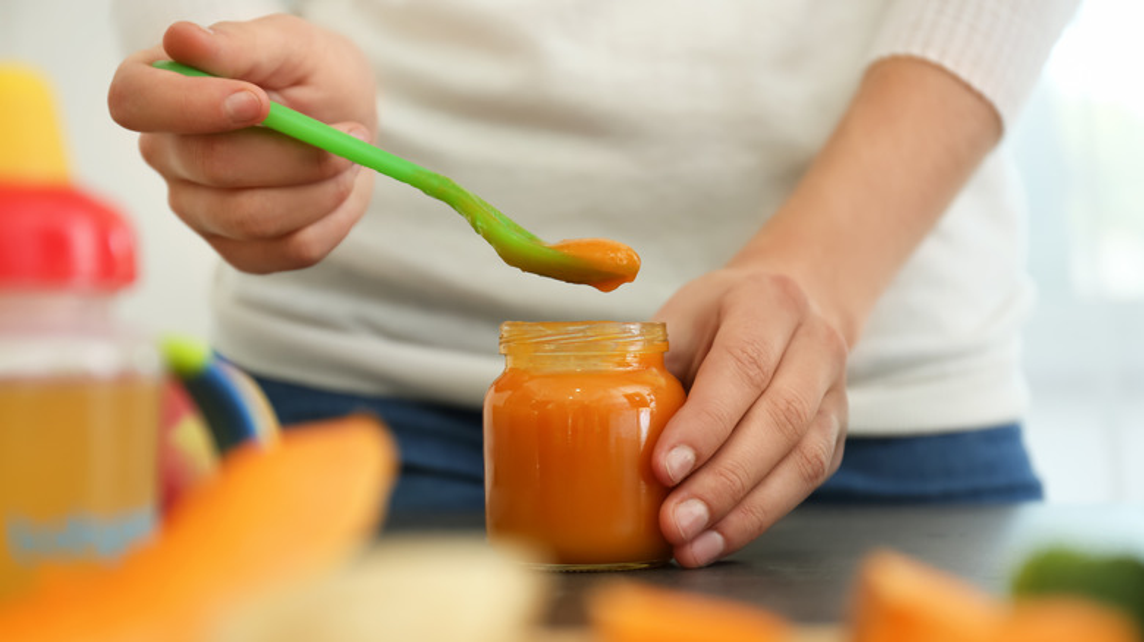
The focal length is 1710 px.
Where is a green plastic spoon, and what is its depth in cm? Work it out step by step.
Position in the image: (471, 205)
Endpoints: (159, 60), (629, 280)
Apparent size = √((629 − 159)² + (280 − 60)²) = 519 px
Real size ≈ 14.8 cm
Distance from the camera = focal length × real size / apparent size = 1710 × 14.8 / 519 = 48.8 cm
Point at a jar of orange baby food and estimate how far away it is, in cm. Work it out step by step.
Position in the image: (578, 441)
Endpoints: (578, 567), (581, 321)
Apparent size = √((581 − 578)² + (567 − 321)²) = 246 px
Real size ≈ 6.6 cm
Distance from the camera = focal length × real size / apparent size = 1710 × 6.6 / 246 = 45.9 cm
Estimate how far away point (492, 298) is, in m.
0.617
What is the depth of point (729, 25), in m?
0.632
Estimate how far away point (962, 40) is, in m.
0.586
